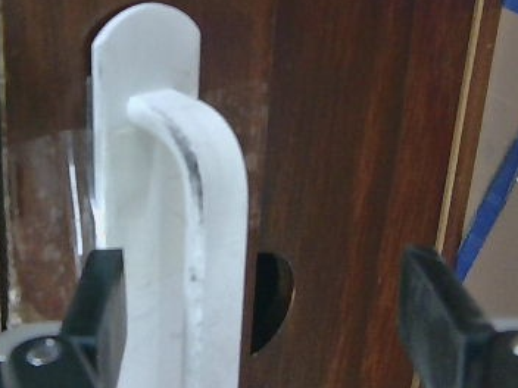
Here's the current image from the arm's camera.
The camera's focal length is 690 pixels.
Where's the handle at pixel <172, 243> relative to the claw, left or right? Left.
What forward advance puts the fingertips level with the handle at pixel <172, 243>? About 2.3 centimetres.
